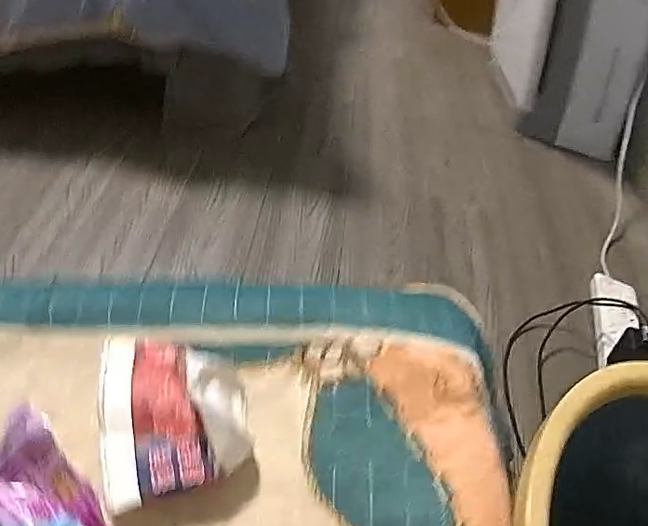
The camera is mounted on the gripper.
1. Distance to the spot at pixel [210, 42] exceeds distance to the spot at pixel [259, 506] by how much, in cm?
52.5 centimetres
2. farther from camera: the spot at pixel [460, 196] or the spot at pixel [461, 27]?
The spot at pixel [461, 27]
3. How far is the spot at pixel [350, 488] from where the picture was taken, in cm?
27.2 centimetres
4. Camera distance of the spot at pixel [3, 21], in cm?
78.2 centimetres
